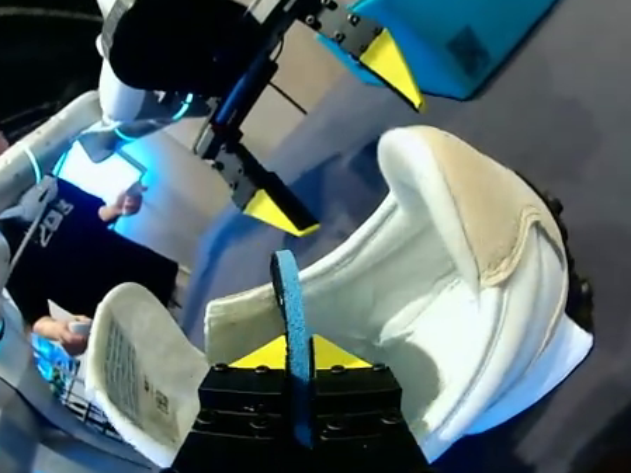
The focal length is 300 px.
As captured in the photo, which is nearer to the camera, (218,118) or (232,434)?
(232,434)

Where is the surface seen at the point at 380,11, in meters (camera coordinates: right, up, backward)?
(0.067, 0.222, -0.227)

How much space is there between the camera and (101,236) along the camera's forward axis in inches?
31.96

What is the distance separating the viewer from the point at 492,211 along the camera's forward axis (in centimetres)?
6.7

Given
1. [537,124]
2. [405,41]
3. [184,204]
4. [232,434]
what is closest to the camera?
[232,434]

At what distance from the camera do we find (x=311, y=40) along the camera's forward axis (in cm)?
136.3

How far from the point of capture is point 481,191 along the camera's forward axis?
68mm

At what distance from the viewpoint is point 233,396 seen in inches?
2.84

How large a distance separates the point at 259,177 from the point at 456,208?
0.415 ft

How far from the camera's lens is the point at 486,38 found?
22.1 cm

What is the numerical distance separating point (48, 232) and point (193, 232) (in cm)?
143.9

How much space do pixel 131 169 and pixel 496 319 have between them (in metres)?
2.134

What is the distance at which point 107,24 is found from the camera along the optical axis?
0.095 meters

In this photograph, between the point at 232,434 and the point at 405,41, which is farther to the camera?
the point at 405,41

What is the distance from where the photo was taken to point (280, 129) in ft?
5.135

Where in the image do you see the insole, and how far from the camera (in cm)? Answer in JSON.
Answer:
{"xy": [287, 292], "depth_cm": 11.0}

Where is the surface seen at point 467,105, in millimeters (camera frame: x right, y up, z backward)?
(158, 133, -255)

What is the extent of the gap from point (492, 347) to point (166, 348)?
125 mm
